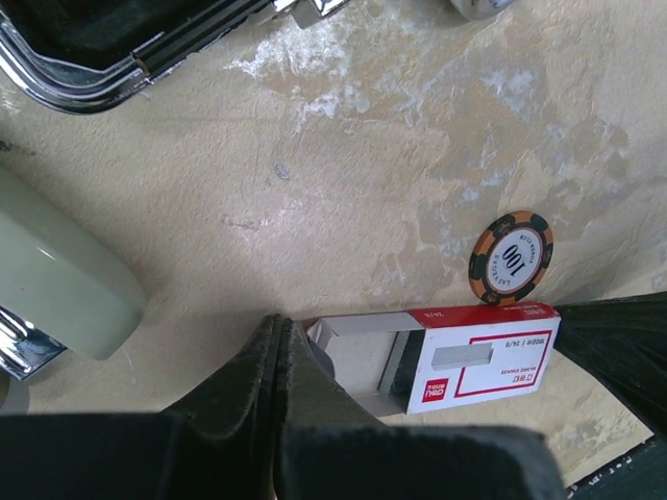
[request] What is the range offset of pixel [559, 377] behind pixel [404, 266]?
a) 2.5 in
b) 1.3 in
c) 1.8 in
d) 0.9 in
[reply] a
[request] What is the range offset of pixel [521, 302] behind pixel [4, 145]?
a) 2.2 in
b) 3.6 in
[reply] b
[request] What is the range offset of pixel [317, 36] behind pixel [105, 356]?
a) 0.8 in
b) 1.6 in
[reply] a
[request] Find the distance between pixel [337, 256] and the camera.
a) 2.8 in
b) 6.0 in
[reply] b
[request] What is the true 3D distance from pixel [337, 256] to pixel [317, 36]?
a) 2.6 in
b) 1.7 in
[reply] a
